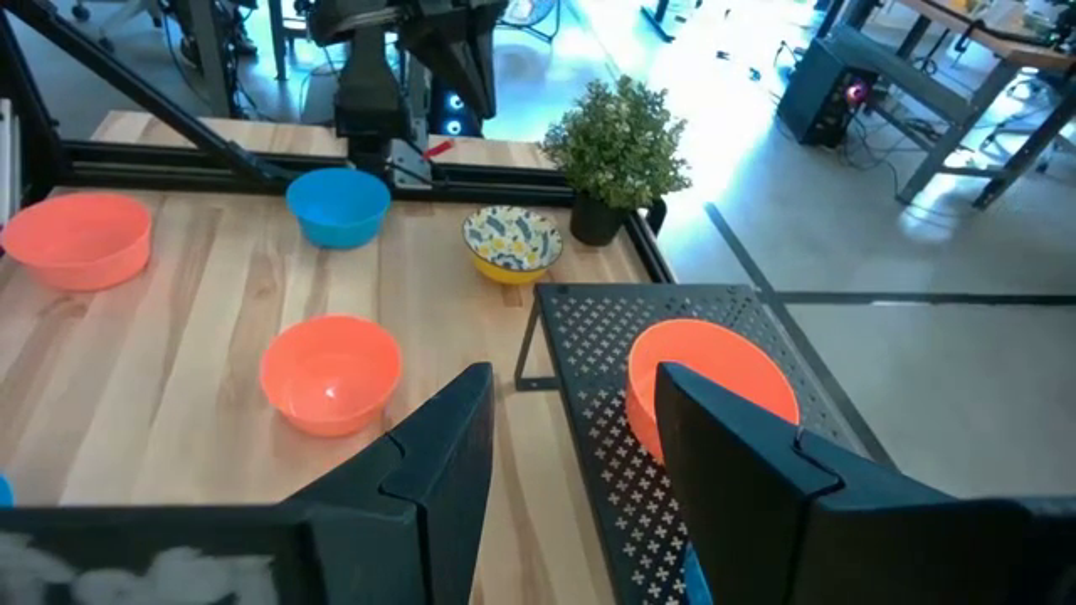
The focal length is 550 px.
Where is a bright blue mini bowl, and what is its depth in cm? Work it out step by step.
Pixel: (338, 195)
Endpoints: (290, 208), (387, 208)
Apparent size = 387 - 290 = 97 px
Physical size ≈ 11.3 cm
Depth = focal length × physical size / apparent size = 550 × 11.3 / 97 = 64.1 cm
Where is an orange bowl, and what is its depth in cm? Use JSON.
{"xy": [76, 236], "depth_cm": 57.2}
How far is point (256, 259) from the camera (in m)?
0.621
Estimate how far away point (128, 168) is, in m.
0.667
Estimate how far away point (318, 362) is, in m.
0.521
